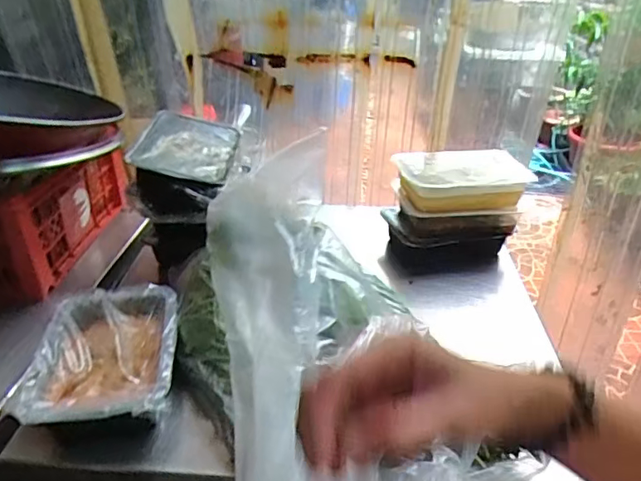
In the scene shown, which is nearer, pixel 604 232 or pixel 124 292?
pixel 124 292

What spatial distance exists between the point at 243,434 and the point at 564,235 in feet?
2.033

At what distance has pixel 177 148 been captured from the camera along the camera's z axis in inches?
28.43

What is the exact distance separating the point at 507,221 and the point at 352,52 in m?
0.348

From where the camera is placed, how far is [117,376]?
1.774 ft

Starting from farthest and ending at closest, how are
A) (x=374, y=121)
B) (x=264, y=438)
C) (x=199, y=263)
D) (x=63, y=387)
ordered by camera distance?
1. (x=374, y=121)
2. (x=199, y=263)
3. (x=63, y=387)
4. (x=264, y=438)

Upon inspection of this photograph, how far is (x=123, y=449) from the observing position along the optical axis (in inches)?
20.00

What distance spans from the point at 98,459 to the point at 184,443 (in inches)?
3.21

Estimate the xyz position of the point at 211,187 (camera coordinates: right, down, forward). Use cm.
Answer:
(-14.3, -7.1, 67.9)

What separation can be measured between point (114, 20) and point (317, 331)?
0.612 meters

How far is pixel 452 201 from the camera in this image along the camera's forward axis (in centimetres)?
75.4

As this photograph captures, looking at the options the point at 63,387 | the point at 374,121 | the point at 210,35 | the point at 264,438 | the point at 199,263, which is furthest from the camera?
the point at 374,121

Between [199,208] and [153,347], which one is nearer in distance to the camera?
[153,347]

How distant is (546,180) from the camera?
2.660 meters

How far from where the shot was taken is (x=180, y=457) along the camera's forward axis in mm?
510

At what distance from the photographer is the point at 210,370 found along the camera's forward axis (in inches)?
20.89

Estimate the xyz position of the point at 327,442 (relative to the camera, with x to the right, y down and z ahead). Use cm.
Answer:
(0.3, 9.1, 23.1)

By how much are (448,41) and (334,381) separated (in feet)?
2.288

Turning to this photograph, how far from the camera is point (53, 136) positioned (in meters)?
0.709

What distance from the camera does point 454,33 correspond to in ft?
2.535

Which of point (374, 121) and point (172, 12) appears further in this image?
point (374, 121)

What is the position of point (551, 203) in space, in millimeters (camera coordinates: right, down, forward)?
(1213, -193, 2700)

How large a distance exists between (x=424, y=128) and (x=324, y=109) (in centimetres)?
19.1
